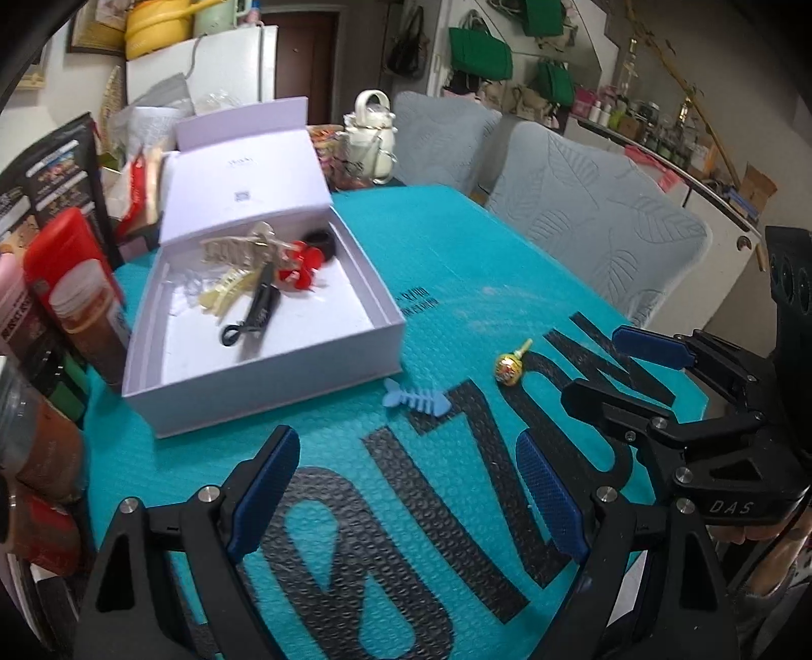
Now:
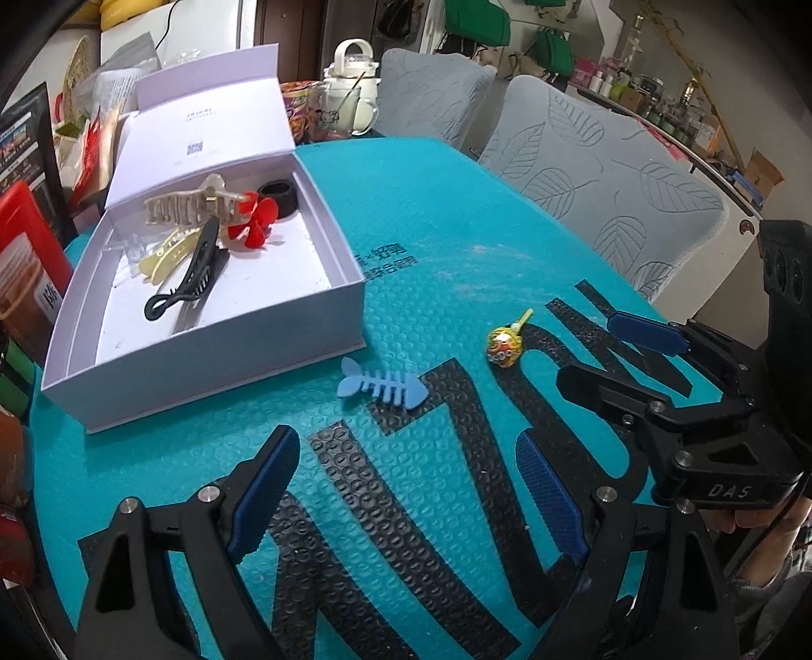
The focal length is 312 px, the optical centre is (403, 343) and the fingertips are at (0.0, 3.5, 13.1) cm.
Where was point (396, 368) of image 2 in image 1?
[426, 386]
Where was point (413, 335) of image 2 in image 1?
[438, 362]
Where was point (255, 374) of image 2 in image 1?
[313, 392]
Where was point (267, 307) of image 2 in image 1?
[323, 342]
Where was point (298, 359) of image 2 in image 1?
[349, 380]
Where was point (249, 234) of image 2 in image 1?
[299, 277]
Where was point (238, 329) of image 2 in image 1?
[298, 358]
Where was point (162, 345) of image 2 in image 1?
[233, 369]
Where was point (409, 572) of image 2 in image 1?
[439, 538]
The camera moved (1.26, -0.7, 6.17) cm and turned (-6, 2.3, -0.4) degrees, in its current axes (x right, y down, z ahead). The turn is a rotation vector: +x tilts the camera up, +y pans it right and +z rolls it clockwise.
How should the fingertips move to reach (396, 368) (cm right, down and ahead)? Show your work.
Match in image 1: (426, 386)
Lens distortion: small
Corrected for the turn = (426, 386) rotated by (6, -2.3, 0.4) degrees = (413, 353)
Parallax in x = 413 − 396 = 17 px
Pixels from centre = 413 − 403 = 10 px
Depth = (focal length × move right − pixels from centre × move ahead) ÷ parallax = (312 × 1.26 − 10 × 6.17) ÷ 17 = (393.12 − 61.7) ÷ 17 = 331.42 ÷ 17 = 19.5 cm
Right of the camera = (x − centre x) × depth ÷ focal length = (396 − 403) × 19.5 ÷ 312 = -0.4 cm
Down from the camera = (y − centre y) × depth ÷ focal length = (368 − 343) × 19.5 ÷ 312 = 1.6 cm
Offset = (right, down, depth) − fingertips = (-0.4, 1.6, 19.5) − (0.0, 3.5, 13.1) = (-0.4, -1.9, 6.4) cm
Would closing now pinch that exact spot? no
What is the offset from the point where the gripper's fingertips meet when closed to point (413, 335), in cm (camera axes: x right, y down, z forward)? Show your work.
Match in image 1: (438, 362)
Lens distortion: small
Corrected for the turn = (438, 362) rotated by (6, -2.3, 0.4) degrees = (425, 329)
Parallax in x = 425 − 413 = 12 px
Pixels from centre = 425 − 403 = 22 px
Depth = (focal length × move right − pixels from centre × move ahead) ÷ parallax = (312 × 1.26 − 22 × 6.17) ÷ 12 = (393.12 − 135.74) ÷ 12 = 257.38 ÷ 12 = 21.4 cm
Right of the camera = (x − centre x) × depth ÷ focal length = (413 − 403) × 21.4 ÷ 312 = 0.7 cm
Down from the camera = (y − centre y) × depth ÷ focal length = (335 − 343) × 21.4 ÷ 312 = -0.5 cm
Offset = (right, down, depth) − fingertips = (0.7, -0.5, 21.4) − (0.0, 3.5, 13.1) = (0.7, -4.0, 8.3) cm
Would closing now pinch that exact spot? no
